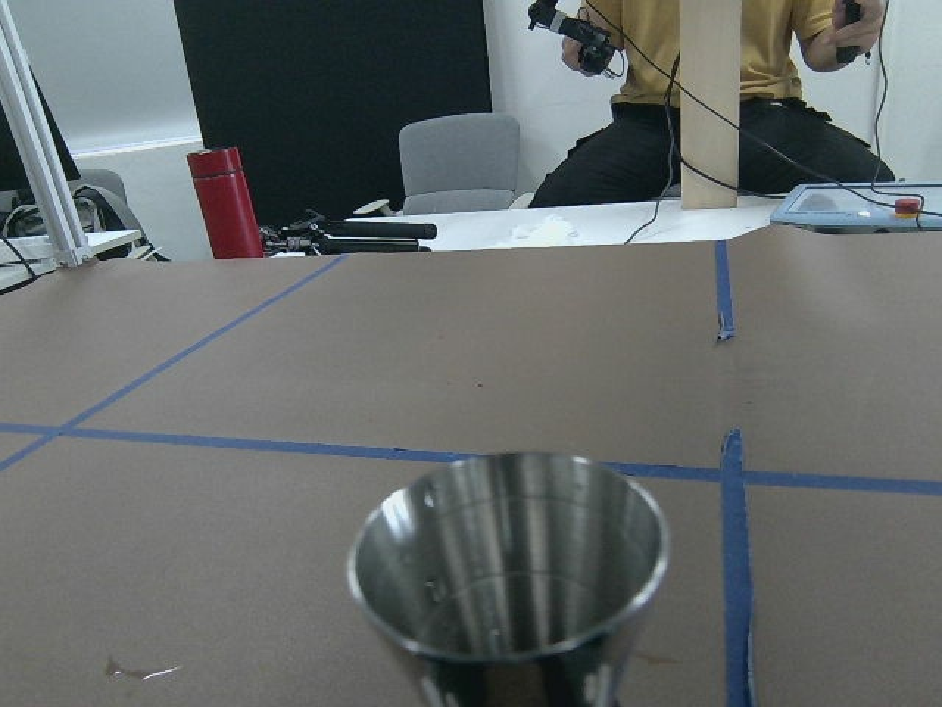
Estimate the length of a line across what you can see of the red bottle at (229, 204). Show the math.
True size ≈ 6.2 cm
Opposite edges: (202, 211), (250, 199)
Size in pixels = sqrt((250 - 202)^2 + (211 - 199)^2) = 49 px
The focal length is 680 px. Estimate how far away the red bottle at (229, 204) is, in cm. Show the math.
Distance = focal length * true size / size in pixels = 680 * 6.2 / 49 = 86.0 cm
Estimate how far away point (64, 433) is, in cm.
43.5
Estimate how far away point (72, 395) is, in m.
0.493
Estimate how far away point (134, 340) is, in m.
0.588
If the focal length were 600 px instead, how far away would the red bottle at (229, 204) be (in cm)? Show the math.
Distance = focal length * true size / size in pixels = 600 * 6.2 / 49 = 75.9 cm
